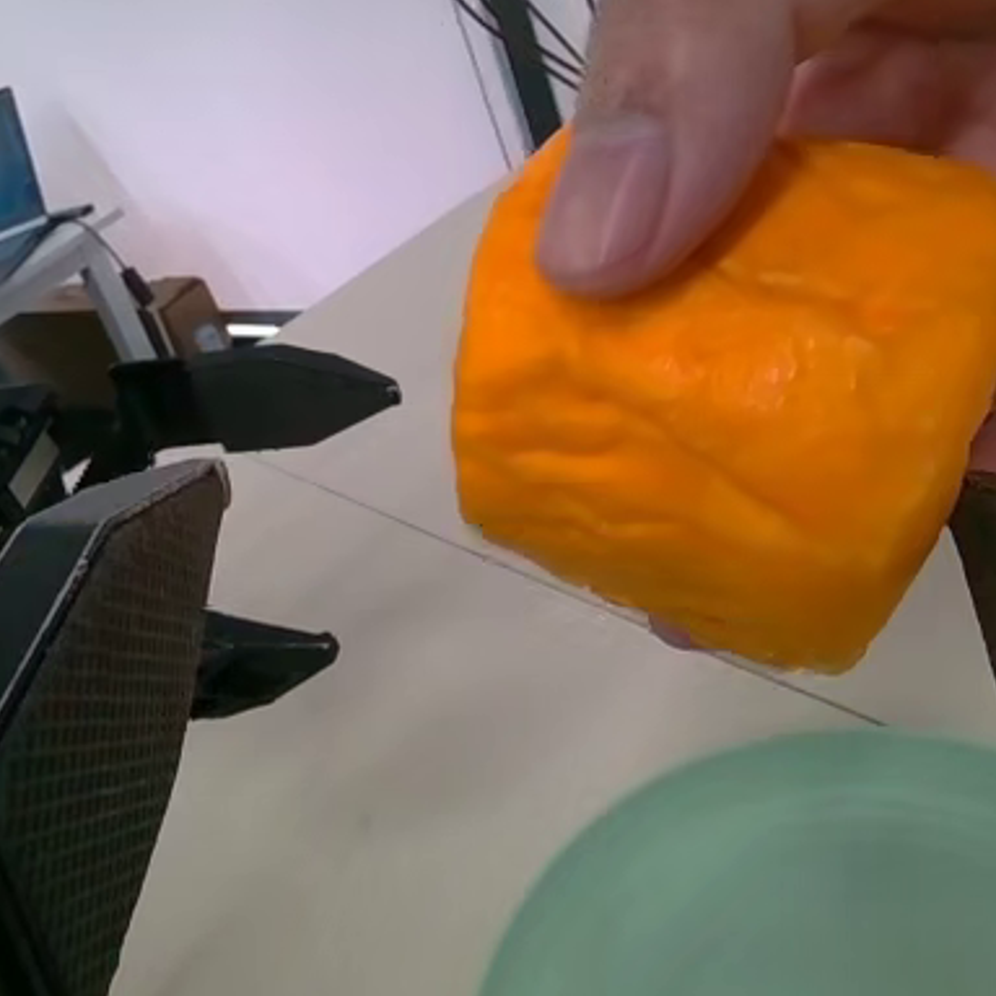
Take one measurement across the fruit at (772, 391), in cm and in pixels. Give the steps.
Actual span ≈ 5.1 cm
Endpoints: (462, 311), (970, 442)
Span in the image = sqrt((970 - 462)^2 + (442 - 311)^2) = 525 px
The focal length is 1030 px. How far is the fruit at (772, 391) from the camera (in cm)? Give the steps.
Depth = focal length * actual span / span in the image = 1030 * 5.1 / 525 = 10.0 cm
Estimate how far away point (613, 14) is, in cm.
9.5
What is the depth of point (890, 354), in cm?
9.4
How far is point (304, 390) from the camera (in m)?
0.263
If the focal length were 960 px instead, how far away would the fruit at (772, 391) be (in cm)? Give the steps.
Depth = focal length * actual span / span in the image = 960 * 5.1 / 525 = 9.3 cm
